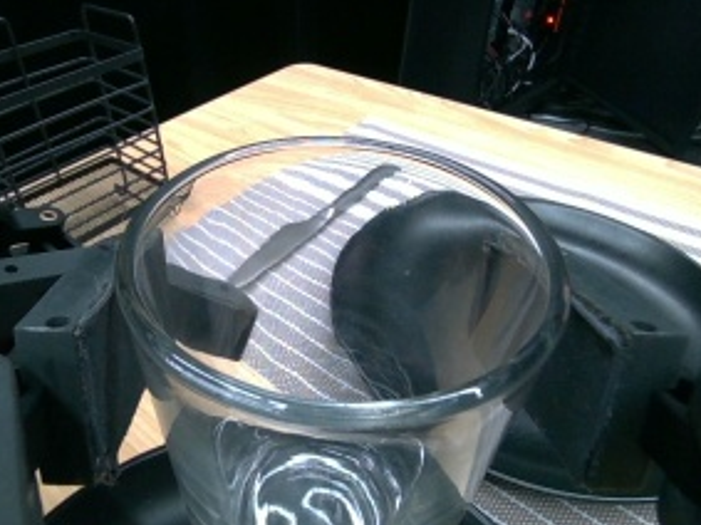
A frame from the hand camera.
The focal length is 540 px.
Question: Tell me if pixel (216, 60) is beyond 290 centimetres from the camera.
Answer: no

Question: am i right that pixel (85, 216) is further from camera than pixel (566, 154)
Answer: no

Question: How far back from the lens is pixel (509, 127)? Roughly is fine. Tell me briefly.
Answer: Pixel (509, 127) sits about 52 centimetres away.

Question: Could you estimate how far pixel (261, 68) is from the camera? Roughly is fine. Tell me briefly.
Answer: 155 centimetres, roughly.

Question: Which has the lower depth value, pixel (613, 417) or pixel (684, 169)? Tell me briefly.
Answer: Pixel (613, 417), by the look of it.

